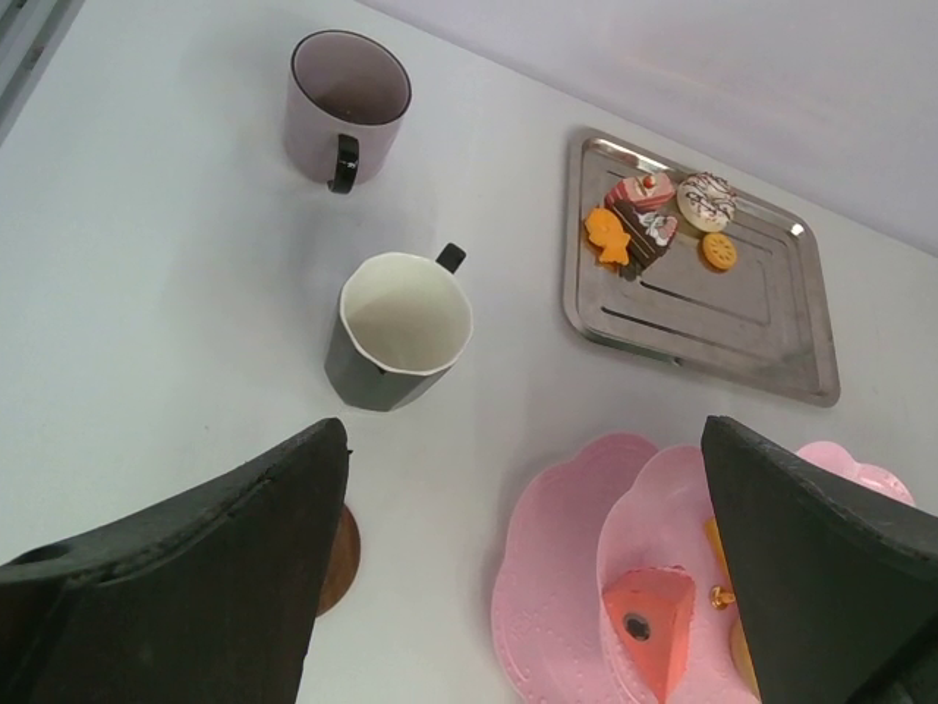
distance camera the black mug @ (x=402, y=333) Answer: 46.5 cm
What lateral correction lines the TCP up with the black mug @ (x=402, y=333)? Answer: left by 9.3 cm
